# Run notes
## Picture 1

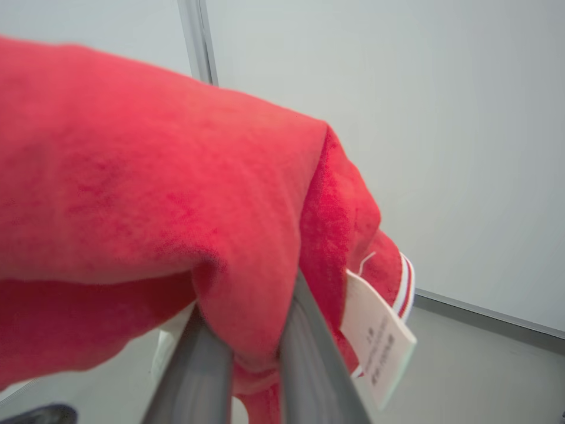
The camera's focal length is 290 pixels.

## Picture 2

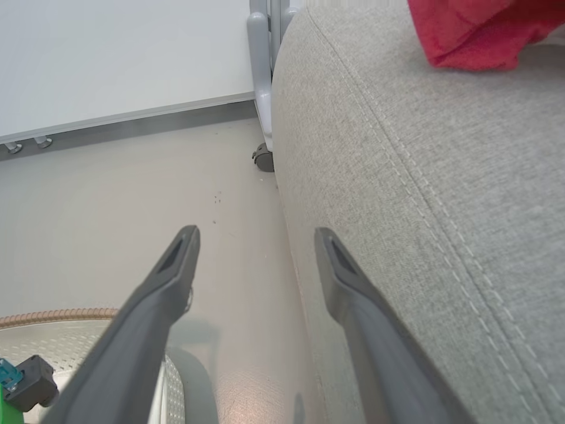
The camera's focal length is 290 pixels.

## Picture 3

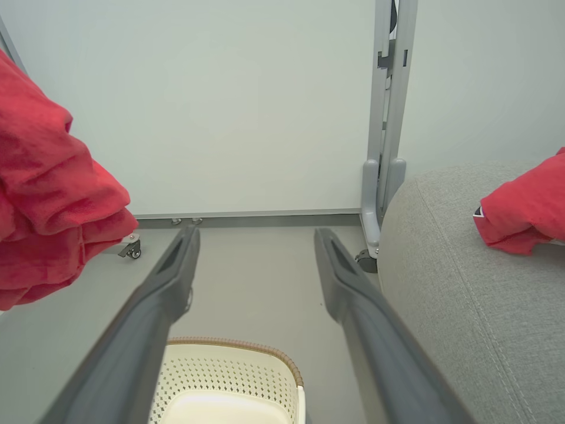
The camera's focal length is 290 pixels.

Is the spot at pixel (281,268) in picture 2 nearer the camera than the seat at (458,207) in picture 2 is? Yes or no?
no
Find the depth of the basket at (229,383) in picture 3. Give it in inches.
Its depth is about 20.9 inches.
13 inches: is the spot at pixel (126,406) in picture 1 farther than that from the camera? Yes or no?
yes
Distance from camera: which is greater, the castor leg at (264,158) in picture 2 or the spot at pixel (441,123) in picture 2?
The castor leg at (264,158) in picture 2, by depth.
